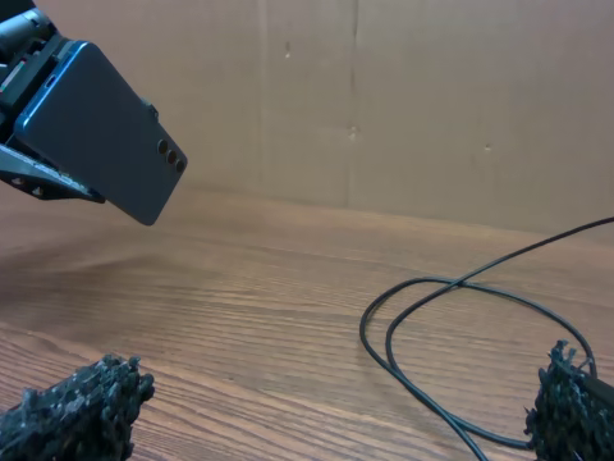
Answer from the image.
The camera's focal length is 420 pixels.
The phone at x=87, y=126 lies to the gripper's left.
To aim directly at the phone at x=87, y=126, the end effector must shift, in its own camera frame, up.
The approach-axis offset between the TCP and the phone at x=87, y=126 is 20.3 cm.
